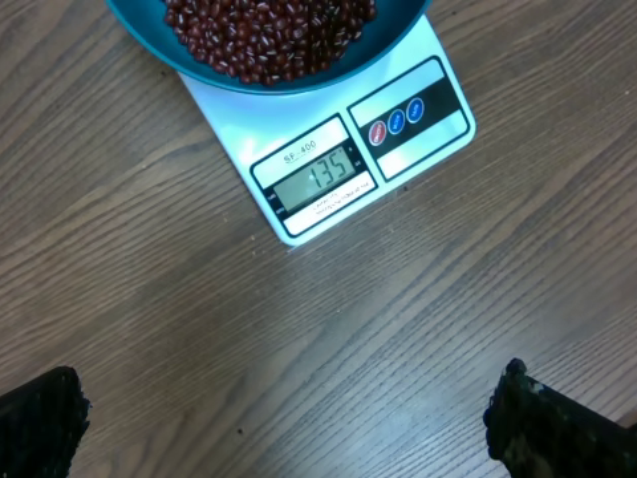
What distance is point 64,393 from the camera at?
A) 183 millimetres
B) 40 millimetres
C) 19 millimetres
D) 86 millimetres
D) 86 millimetres
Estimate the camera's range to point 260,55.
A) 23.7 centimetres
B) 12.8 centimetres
A) 23.7 centimetres
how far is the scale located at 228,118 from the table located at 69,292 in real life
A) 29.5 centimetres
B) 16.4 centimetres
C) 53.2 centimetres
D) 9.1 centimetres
B) 16.4 centimetres
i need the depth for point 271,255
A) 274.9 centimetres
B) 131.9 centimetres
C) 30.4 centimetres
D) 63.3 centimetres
C) 30.4 centimetres
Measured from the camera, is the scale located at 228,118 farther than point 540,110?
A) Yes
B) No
B) No
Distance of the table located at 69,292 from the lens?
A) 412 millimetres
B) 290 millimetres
B) 290 millimetres
